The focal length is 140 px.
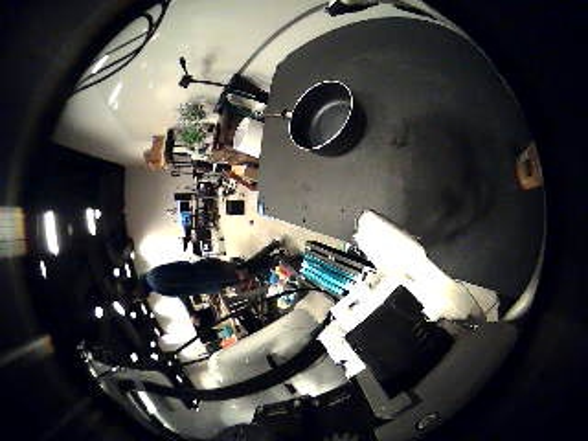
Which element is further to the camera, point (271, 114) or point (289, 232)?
point (289, 232)

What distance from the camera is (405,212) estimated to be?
0.243 meters

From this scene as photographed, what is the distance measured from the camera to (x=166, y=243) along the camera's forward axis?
14.083 ft

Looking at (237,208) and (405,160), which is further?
(237,208)

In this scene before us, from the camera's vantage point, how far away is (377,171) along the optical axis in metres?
0.281

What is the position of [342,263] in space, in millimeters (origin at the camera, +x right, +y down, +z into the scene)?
(163, 157, 454)

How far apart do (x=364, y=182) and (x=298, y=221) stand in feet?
0.799

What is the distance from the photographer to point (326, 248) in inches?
19.49

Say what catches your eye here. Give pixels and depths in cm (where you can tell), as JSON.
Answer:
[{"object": "small brown tag", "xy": [528, 166]}, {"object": "tripod", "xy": [215, 83]}, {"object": "black pan", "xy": [322, 114], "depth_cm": 37.2}]

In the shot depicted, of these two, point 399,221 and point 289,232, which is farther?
point 289,232

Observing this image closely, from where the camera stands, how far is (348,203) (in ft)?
1.117

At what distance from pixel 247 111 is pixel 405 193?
143.3cm

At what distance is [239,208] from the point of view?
283.9 cm

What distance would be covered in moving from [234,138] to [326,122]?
1.087 meters

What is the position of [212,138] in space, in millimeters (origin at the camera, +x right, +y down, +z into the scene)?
(-738, -706, 1041)

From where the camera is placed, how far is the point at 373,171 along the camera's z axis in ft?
0.944

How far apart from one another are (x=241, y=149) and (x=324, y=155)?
0.961 metres

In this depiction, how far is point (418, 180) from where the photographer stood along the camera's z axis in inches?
8.64
